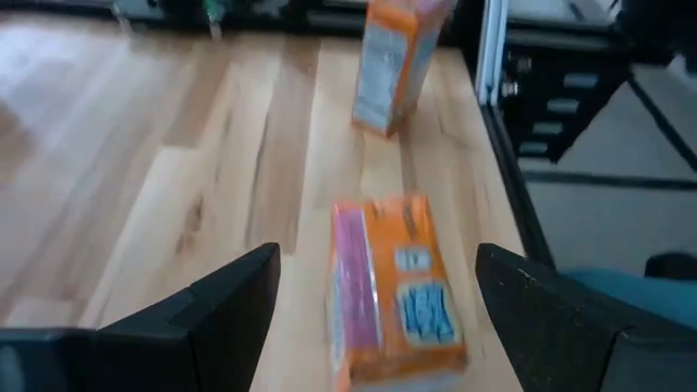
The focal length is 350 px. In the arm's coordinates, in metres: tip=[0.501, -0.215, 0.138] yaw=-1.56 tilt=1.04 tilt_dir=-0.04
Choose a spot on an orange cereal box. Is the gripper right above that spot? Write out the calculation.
Orange cereal box: at (393, 288)
Where the gripper would land: (373, 294)
Offset right in the picture: about 0.007 m
Offset up in the picture: about 0.002 m
Picture right, in the arm's axes = (cos(yaw), sin(yaw)) = (cos(-1.56), sin(-1.56)) = (0.011, -1.000)
Picture up, in the arm's axes = (-sin(yaw), cos(yaw)) = (1.000, 0.011)
Move = offset right * picture right + offset up * picture up = 0.007 * (0.011, -1.000) + 0.002 * (1.000, 0.011) = (0.002, -0.007) m
New position = tip + move = (0.501, -0.215) + (0.002, -0.007) = (0.503, -0.222) m
Distance to move = sqrt(0.002^2 + (-0.007)^2) = 0.007 m
Lined up (within 0.02 m)? 0.007 < 0.02, so yes
